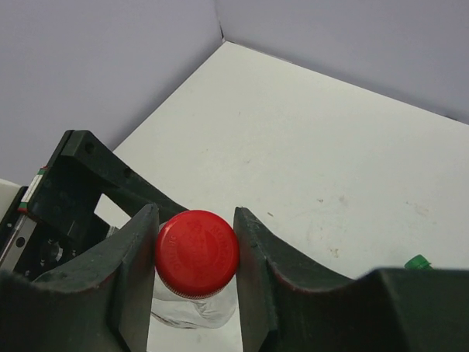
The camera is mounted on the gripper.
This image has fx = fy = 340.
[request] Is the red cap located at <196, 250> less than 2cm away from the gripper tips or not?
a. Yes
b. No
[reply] b. No
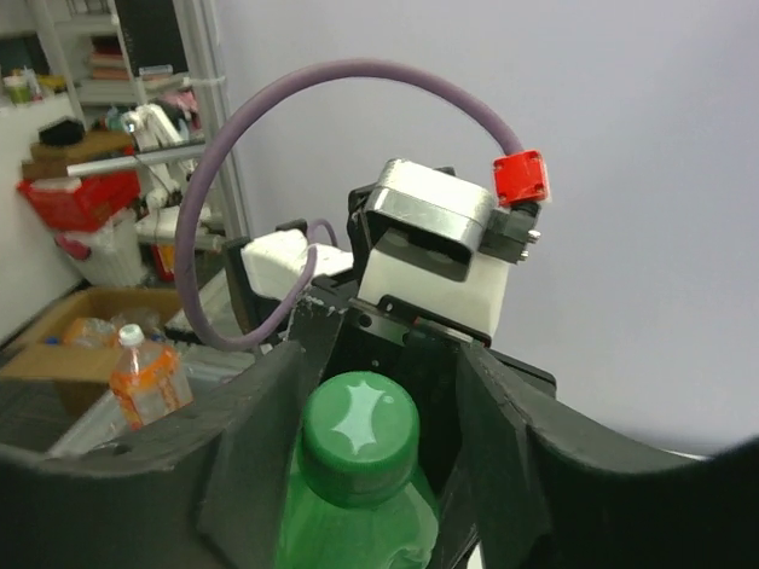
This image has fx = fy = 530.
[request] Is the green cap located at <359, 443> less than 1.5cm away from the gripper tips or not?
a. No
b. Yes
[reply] a. No
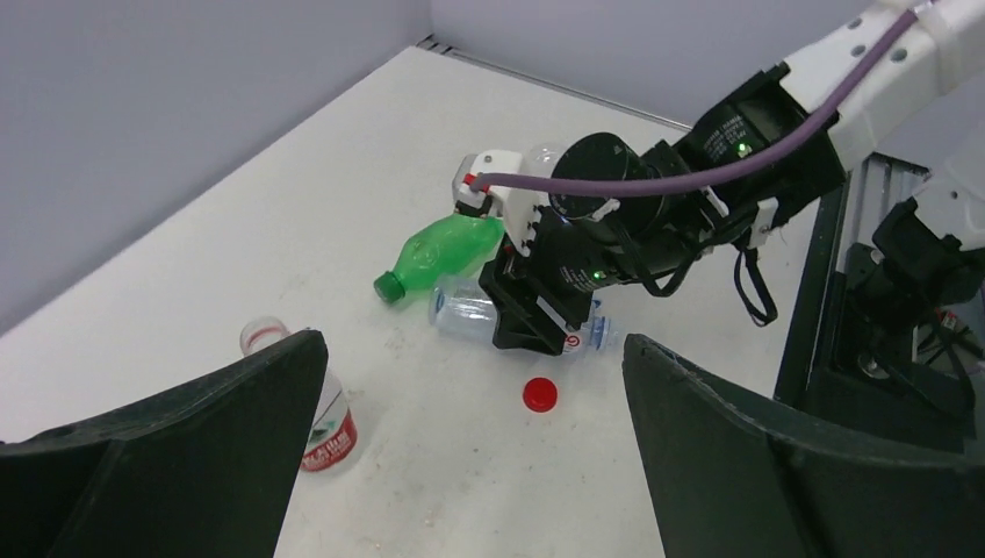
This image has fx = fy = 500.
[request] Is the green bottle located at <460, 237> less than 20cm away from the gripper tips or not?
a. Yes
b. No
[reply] b. No
